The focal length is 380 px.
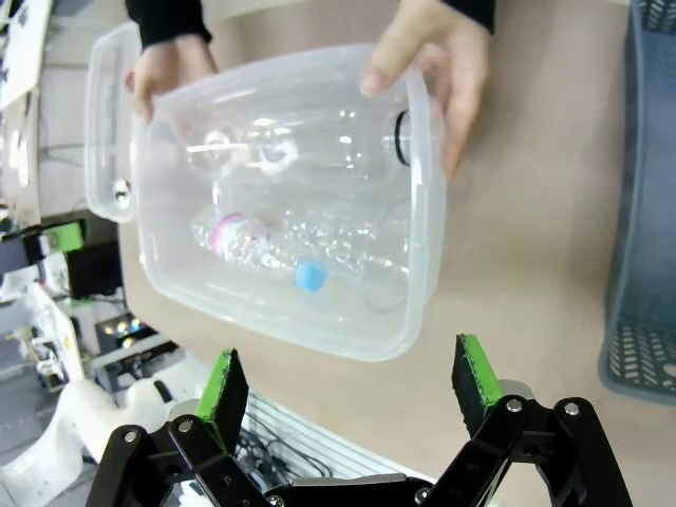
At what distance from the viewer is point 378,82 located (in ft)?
0.690

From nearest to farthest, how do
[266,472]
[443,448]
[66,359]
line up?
[443,448] → [266,472] → [66,359]

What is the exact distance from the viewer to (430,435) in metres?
0.448

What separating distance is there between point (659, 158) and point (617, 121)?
0.053 m

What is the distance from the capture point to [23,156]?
1.489 metres

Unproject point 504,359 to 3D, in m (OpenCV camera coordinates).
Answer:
(0.178, 0.105, 0.376)

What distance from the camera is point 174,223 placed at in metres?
0.413

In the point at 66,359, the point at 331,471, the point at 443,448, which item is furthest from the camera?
the point at 66,359

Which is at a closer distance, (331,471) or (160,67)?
(160,67)

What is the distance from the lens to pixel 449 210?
0.379 meters

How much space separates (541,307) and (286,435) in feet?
2.230

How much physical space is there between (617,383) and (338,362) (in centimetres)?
35.6

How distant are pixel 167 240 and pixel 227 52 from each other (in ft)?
1.003

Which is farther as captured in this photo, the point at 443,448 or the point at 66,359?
the point at 66,359

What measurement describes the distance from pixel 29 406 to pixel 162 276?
5319mm

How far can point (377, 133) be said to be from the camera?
358 millimetres

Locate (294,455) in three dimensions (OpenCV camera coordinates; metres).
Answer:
(-0.104, 0.460, 0.827)

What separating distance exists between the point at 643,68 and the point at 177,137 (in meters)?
0.435

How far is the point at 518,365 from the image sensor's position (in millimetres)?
369

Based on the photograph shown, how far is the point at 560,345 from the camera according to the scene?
1.114 feet

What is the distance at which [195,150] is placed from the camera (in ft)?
1.351

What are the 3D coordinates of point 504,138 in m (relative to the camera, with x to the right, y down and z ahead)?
(0.159, -0.118, 0.332)

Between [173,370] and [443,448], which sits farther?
[173,370]
